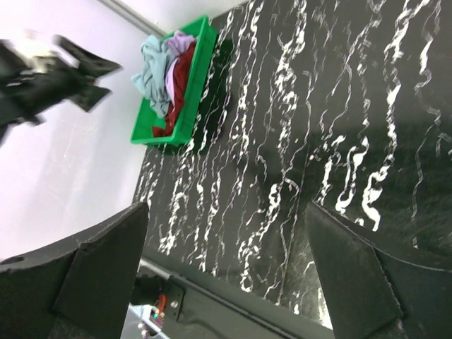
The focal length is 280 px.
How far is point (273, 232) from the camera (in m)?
0.499
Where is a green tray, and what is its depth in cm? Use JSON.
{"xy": [200, 28], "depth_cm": 78.7}
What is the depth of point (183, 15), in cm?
86.1
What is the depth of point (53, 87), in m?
0.488
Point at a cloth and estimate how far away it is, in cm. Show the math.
Pixel: (159, 56)
Endpoints: (150, 101), (156, 37)
Span in pixels = sqrt((156 - 150)**2 + (101 - 37)**2) = 64 px
Actual span ~ 17.4 cm
Distance from the camera = focal length * actual span / span in pixels = 280 * 17.4 / 64 = 76.1 cm
